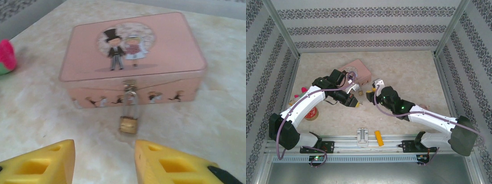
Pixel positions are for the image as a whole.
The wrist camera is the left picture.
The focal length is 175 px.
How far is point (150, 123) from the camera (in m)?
0.312
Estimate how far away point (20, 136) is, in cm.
34.1
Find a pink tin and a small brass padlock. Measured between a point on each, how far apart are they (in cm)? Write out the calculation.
Pink tin: at (132, 49), depth ~ 31.8 cm
Small brass padlock: at (128, 125), depth ~ 29.7 cm
Difference in the image plane ~ 13.3 cm
Depth difference = 31.8 - 29.7 = 2.1 cm
Straight-line distance = sqrt(difference in the image plane**2 + depth difference**2) = sqrt(13.3**2 + 2.1**2) = 13.5 cm
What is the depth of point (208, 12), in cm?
49.9
